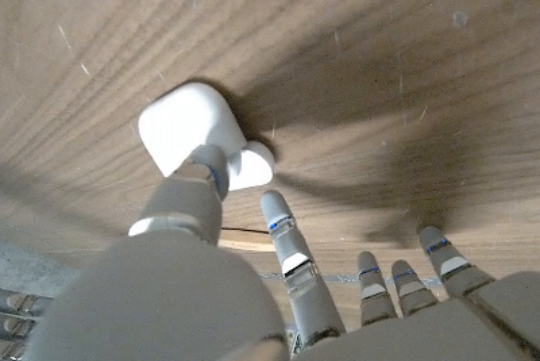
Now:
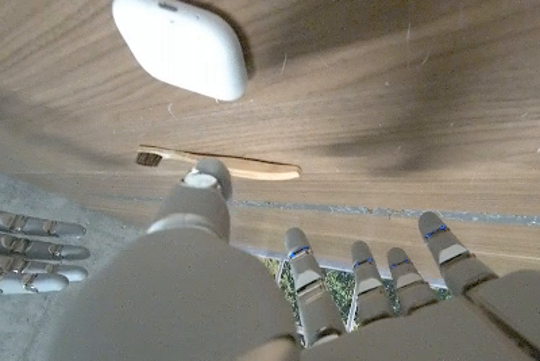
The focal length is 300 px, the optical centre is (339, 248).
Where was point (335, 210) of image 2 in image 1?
[345, 280]
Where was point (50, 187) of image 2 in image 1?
[76, 264]
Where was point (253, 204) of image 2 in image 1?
[261, 276]
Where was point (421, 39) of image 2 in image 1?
[416, 92]
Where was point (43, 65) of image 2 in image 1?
[56, 150]
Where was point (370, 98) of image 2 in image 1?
[367, 160]
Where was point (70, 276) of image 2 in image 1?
hidden
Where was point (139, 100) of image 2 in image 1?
[141, 178]
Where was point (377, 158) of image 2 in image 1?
[383, 224]
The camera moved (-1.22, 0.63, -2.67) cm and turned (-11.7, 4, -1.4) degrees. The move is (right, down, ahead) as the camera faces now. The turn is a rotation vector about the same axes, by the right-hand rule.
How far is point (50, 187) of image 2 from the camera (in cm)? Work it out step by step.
Match in image 1: (76, 264)
Lens distortion: small
With the camera's turn undone = (76, 264) rotated by (11.7, -4, 1.4) degrees = (33, 194)
Parallax in x = 33 - 50 = -17 px
Pixels from centre = 33 - 339 = -306 px
Depth = (focal length * move right - pixels from centre * move ahead) / parallax = (300 * (-1.22) - (-306) * (-2.67)) / (-17) = (-366 - 817.02) / (-17) = -1183.02 / (-17) = 69.6 cm
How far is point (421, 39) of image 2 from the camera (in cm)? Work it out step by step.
Match in image 1: (416, 92)
Lens distortion: small, but non-square pixels can throw off triangulation
Depth ≈ 13.1 cm
